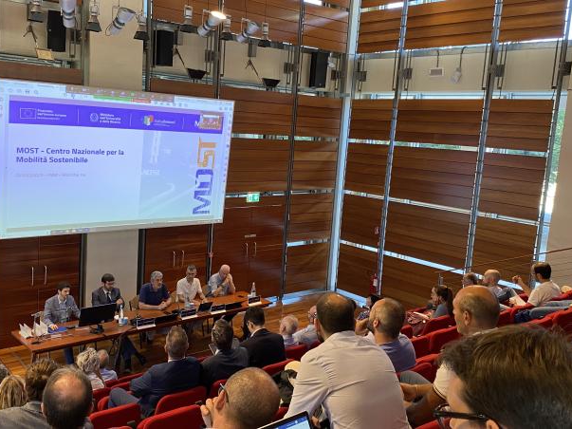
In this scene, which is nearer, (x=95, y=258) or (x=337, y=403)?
(x=337, y=403)

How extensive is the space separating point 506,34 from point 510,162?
191 centimetres

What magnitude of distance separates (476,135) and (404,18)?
247cm

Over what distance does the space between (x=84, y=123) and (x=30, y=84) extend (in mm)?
832

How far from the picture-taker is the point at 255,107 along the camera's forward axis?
927 cm

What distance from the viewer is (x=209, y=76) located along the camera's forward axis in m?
8.74

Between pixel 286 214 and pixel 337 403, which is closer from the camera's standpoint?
pixel 337 403

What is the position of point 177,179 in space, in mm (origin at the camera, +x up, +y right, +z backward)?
(527, -1646, -8191)

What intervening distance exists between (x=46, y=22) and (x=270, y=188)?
4.50 metres

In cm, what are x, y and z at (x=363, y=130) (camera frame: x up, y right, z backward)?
(157, 144, -1027)

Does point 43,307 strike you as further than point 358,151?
No

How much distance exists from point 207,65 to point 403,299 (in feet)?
17.3

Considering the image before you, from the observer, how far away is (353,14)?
10387mm

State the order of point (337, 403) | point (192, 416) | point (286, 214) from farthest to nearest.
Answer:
1. point (286, 214)
2. point (192, 416)
3. point (337, 403)

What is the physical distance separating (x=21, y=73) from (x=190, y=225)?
131 inches

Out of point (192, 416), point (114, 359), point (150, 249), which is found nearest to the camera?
point (192, 416)

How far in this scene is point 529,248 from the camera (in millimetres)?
8285

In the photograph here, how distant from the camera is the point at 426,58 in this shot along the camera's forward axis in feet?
30.7

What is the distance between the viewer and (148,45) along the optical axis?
784 centimetres

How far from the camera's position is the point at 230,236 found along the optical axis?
9.39 meters

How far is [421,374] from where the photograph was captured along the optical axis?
13.2 ft

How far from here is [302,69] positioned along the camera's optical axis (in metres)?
9.95

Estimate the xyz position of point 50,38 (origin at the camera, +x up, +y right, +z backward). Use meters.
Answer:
(2.30, -3.08, -6.94)
